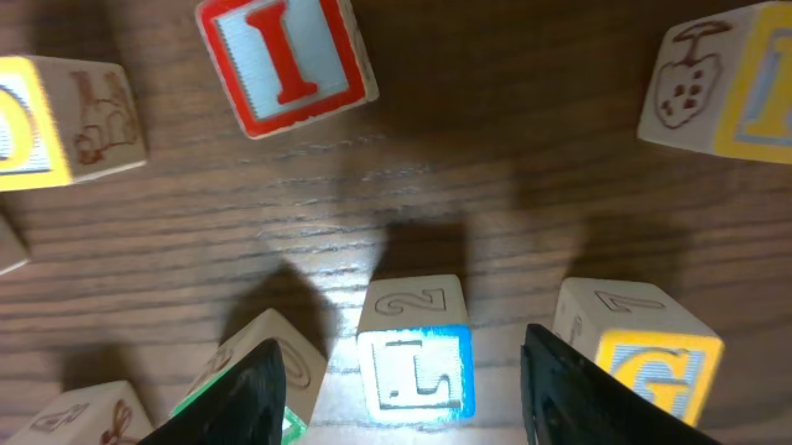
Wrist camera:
> With the gripper camera fixed, should the yellow cube at (620, 320) be shifted right or left to centre it horizontally?
left
> In terms of the image's left and right, which way does the yellow cube at (620, 320) go to reach the red-faced cube at (287, 50)?
left
> For the yellow cube at (620, 320) to reach the red-faced cube at (287, 50), which vertical direction in the image does it need to move?
up
> Does a 3.6 centimeters forward stroke of the gripper carry the fingertips past the red-faced cube at (287, 50)?
yes
